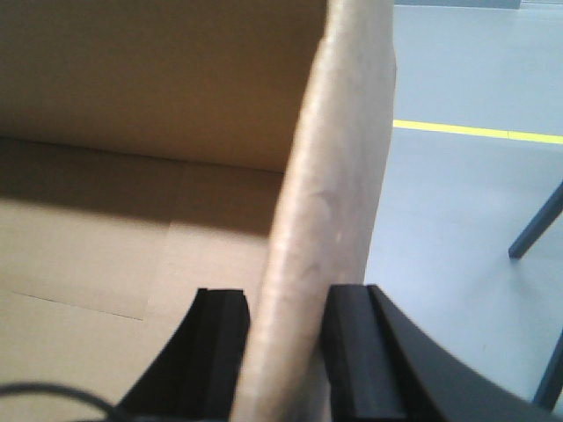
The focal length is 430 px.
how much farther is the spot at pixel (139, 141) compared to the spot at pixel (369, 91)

Around 156 millimetres.

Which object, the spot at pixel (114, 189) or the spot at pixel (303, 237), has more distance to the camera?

The spot at pixel (114, 189).

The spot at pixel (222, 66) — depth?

Around 177 millimetres.

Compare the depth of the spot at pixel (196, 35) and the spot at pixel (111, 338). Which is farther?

The spot at pixel (111, 338).

